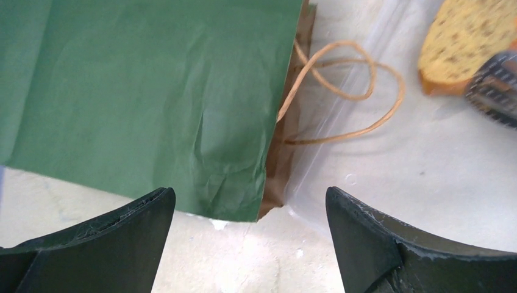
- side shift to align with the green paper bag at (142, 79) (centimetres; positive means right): -8.0
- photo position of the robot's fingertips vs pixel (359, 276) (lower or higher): higher
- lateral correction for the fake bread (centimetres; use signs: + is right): 16.9
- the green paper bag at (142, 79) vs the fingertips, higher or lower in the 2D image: higher
